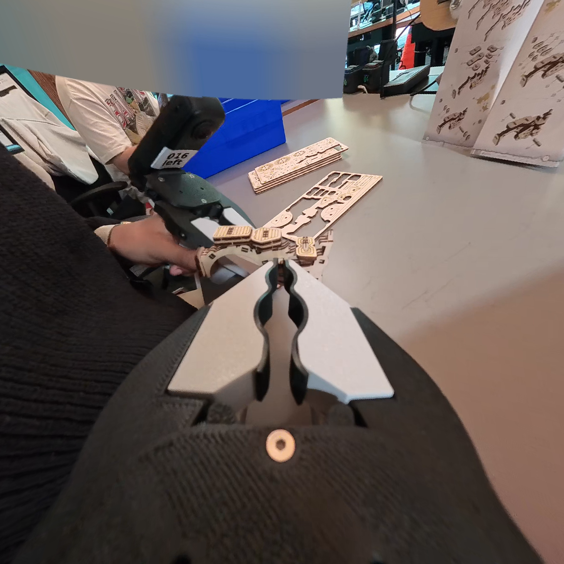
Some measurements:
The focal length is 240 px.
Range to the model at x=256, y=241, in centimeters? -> 14.3 centimetres
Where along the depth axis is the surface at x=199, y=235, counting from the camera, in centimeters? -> 21.4 centimetres
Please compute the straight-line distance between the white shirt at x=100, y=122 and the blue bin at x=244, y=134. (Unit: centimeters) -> 99.5 centimetres
